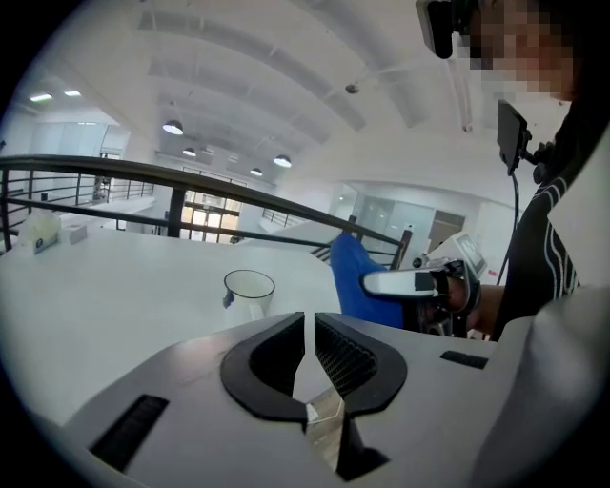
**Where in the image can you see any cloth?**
(350, 275)

